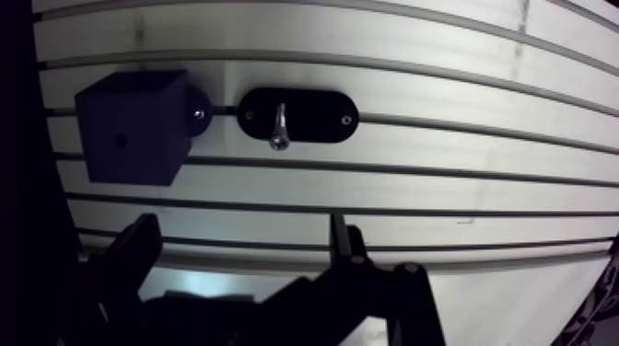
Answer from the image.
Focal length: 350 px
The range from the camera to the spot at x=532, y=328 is 48.4 cm.
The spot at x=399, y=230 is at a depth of 37.4 cm.
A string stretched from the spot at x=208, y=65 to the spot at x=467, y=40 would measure 22.9 cm.
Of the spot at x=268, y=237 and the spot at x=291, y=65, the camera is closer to the spot at x=291, y=65.
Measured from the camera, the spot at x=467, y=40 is 27.4 cm away.
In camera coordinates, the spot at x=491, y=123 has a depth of 31.4 cm.
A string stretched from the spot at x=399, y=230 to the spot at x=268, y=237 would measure 14.1 cm.
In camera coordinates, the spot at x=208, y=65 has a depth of 28.1 cm.
